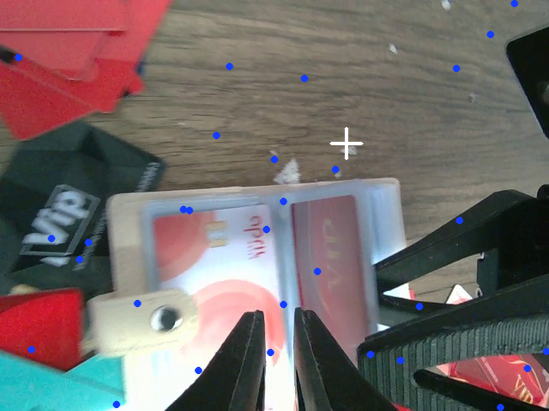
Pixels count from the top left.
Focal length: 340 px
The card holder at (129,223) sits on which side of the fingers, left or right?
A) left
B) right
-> A
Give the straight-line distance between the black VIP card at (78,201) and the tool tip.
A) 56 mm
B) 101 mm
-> B
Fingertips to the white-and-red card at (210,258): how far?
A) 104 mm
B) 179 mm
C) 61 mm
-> C
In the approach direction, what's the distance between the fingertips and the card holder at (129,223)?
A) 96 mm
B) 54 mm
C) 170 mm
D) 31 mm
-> B
